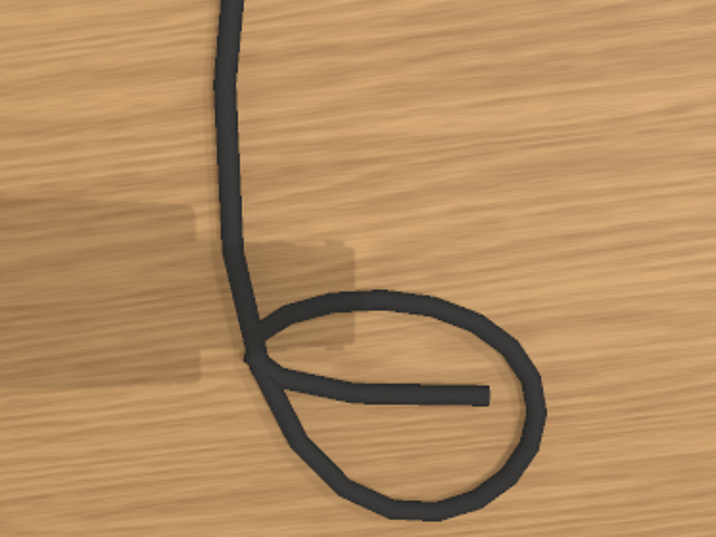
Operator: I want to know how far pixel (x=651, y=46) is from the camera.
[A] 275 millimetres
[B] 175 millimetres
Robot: A
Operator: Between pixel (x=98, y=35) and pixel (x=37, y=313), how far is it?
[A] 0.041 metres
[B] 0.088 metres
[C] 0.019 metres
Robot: B
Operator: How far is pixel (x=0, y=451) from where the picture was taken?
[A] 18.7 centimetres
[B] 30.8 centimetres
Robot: B
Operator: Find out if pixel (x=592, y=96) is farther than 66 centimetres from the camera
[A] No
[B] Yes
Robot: A
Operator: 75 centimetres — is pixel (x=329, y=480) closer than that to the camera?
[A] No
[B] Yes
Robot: B
